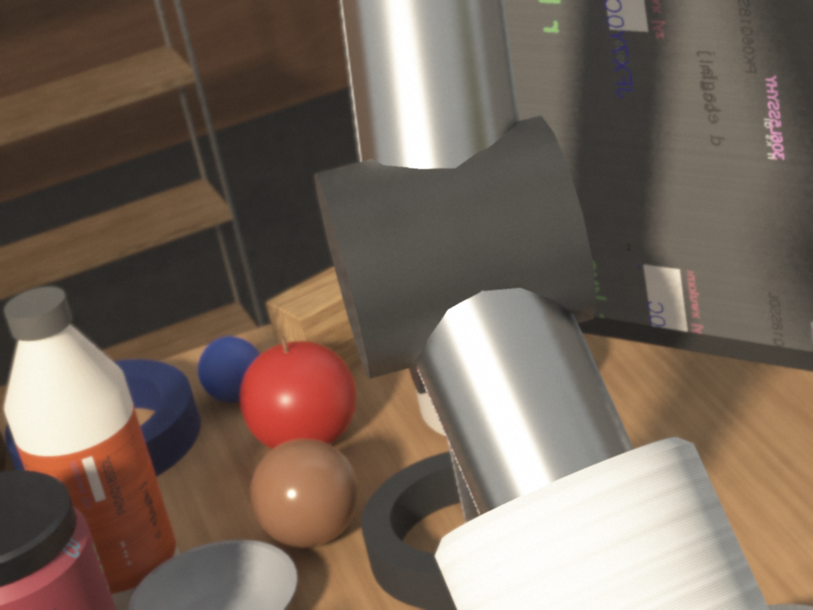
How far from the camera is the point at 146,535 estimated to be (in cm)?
91.5

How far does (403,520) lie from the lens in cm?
93.7

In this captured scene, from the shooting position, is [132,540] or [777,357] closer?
[777,357]

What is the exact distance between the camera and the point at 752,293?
0.808m

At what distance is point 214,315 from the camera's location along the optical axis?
3139 millimetres

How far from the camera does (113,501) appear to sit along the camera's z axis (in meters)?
0.897

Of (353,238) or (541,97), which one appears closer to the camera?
(353,238)

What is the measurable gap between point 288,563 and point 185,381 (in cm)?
20.5

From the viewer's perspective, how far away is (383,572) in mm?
894

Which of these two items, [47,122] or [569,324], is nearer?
[569,324]

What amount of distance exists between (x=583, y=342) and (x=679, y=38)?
1.076ft

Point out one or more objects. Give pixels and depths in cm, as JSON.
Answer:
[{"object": "ball", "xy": [225, 367], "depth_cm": 106.6}]

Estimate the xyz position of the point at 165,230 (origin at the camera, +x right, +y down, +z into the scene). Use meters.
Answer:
(-0.388, -0.121, 2.901)

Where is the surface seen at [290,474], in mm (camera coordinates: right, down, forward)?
(-59, 86, 917)

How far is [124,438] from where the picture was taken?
892 mm

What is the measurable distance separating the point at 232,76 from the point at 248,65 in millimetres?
42

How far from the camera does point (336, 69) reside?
3958 millimetres

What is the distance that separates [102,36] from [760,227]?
3090mm
